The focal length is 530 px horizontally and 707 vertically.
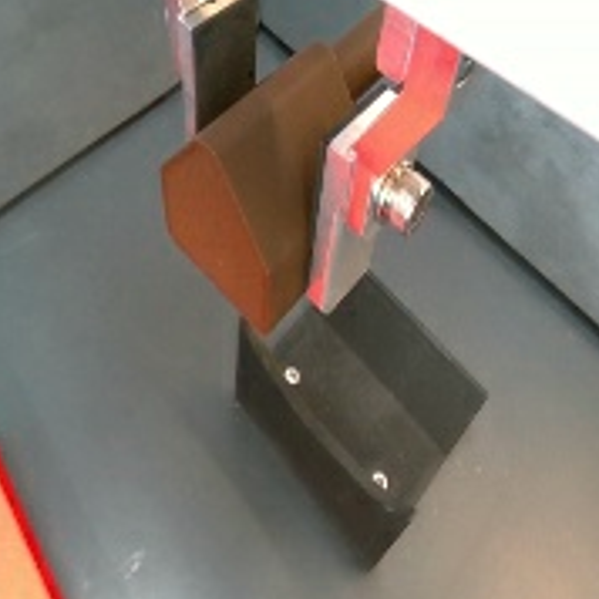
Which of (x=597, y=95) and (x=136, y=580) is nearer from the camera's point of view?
(x=597, y=95)

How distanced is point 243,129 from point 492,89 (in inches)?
14.61

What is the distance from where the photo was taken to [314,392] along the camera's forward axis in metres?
0.356

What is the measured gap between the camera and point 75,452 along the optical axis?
1.052 feet

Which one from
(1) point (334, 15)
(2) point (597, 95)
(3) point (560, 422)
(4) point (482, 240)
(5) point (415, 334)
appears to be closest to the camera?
(2) point (597, 95)

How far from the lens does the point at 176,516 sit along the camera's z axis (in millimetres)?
313

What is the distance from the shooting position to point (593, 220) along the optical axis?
412mm

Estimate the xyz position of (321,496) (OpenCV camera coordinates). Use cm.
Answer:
(1.3, 9.0, 32.0)

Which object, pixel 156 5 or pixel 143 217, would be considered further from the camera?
pixel 156 5

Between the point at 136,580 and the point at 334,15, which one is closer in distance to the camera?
the point at 136,580

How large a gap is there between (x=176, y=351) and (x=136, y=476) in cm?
7.2

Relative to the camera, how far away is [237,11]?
0.133 m

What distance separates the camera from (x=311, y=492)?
330mm

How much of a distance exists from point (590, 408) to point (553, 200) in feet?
0.390

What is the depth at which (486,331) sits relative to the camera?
40.6 centimetres

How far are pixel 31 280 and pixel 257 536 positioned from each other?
0.215 m

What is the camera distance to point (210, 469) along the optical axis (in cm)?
33.0

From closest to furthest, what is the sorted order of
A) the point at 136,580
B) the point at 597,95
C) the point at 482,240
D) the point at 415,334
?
the point at 597,95
the point at 136,580
the point at 415,334
the point at 482,240

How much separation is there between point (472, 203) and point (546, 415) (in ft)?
0.448

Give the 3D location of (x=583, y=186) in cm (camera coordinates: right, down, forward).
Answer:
(20.8, -6.2, 41.5)

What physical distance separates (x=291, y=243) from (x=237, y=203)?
15 millimetres

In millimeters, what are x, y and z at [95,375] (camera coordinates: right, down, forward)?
(-139, 39, 345)

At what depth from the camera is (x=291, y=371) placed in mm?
355
